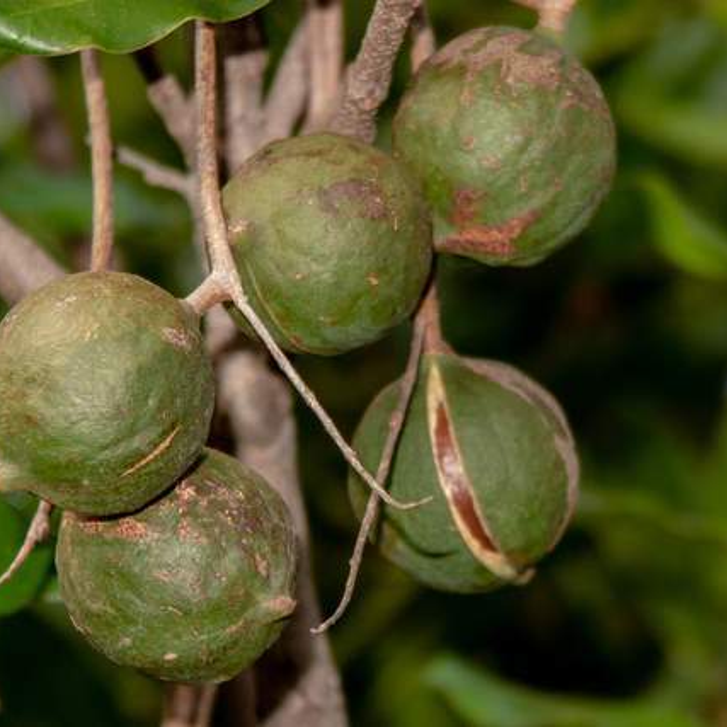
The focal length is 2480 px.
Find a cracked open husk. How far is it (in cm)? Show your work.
Pixel: (472, 474)
Edges: (470, 360), (474, 591)
Size in pixels = √((474 − 470)² + (591 − 360)²) = 231 px
Physical size ≈ 3.5 cm
Distance = focal length × physical size / size in pixels = 2480 × 3.5 / 231 = 37.6 cm
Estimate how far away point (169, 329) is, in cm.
34.0
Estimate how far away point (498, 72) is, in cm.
36.6
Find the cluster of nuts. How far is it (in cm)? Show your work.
Pixel: (314, 293)
Edges: (63, 589), (605, 104)
Size in pixels = √((605 − 63)² + (589 − 104)²) = 727 px
Physical size ≈ 10.3 cm
Distance = focal length × physical size / size in pixels = 2480 × 10.3 / 727 = 35.1 cm
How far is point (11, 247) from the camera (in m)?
0.41
